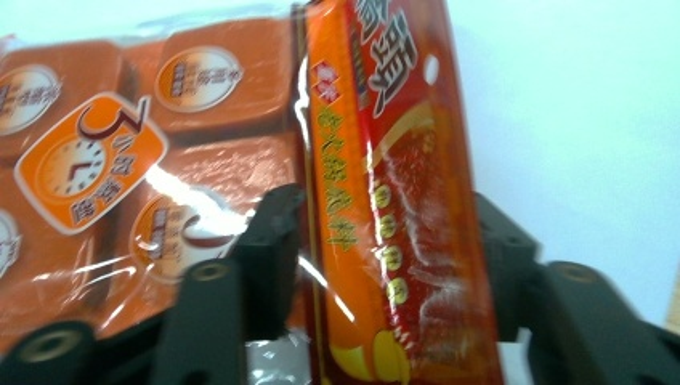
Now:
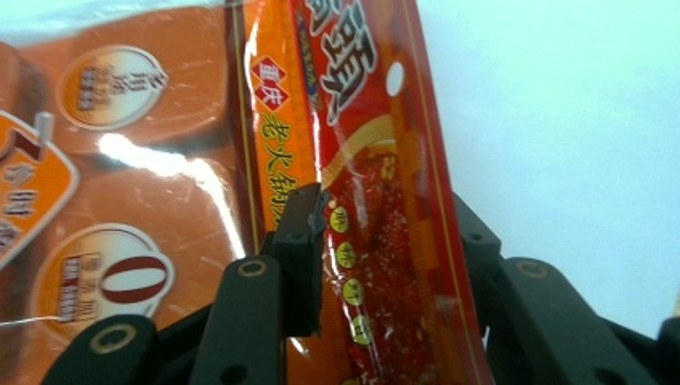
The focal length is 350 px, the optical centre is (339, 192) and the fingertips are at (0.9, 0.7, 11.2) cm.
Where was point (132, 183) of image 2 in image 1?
[211, 154]
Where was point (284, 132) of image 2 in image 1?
[336, 123]
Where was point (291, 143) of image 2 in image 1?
[341, 132]
